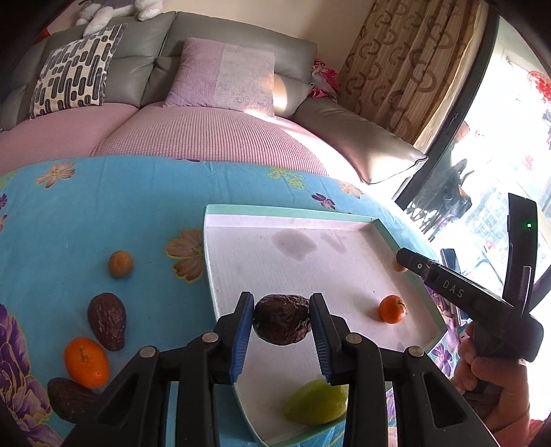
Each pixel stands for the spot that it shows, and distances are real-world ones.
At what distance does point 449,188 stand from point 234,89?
128.6 centimetres

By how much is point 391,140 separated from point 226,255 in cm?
70.2

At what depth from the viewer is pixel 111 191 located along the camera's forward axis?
0.705ft

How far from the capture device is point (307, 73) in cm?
87.3

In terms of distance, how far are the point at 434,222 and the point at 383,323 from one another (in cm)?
135.2

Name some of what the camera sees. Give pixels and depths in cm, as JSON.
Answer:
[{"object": "small brownish fruit", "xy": [121, 264], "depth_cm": 15.0}, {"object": "green fruit", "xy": [315, 401], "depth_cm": 11.7}, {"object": "worktop", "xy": [103, 206], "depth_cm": 19.5}, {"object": "tray", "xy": [367, 252], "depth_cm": 31.8}]

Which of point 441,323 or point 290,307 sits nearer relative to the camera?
point 290,307

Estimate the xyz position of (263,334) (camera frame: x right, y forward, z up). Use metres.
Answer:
(-0.009, 0.115, -0.053)

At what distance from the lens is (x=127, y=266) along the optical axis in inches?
6.13

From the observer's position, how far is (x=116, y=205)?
0.676ft

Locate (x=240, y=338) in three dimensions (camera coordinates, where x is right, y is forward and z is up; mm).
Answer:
(-16, 79, -39)

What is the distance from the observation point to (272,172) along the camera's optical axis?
1.280 feet

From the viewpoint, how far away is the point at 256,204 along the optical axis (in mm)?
303

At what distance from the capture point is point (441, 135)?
2.482 ft

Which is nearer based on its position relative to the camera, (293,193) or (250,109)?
(293,193)

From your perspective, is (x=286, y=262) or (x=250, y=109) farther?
(x=250, y=109)

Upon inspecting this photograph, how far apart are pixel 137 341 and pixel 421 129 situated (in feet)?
3.478

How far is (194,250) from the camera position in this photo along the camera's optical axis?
213 mm
